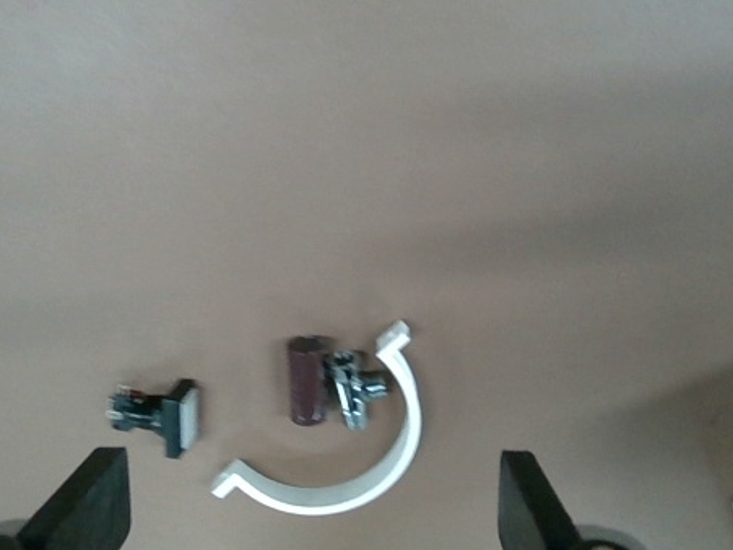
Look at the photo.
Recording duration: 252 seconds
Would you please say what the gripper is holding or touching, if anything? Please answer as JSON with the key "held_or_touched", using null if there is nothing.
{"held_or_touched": null}
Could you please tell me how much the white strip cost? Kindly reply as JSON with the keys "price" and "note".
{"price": null, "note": "The price can't be told from the photo."}
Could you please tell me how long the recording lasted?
252 seconds
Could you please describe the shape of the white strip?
It is curved in an arc, with a bent tab at each end.
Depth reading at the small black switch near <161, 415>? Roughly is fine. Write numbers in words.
Forty-six centimetres
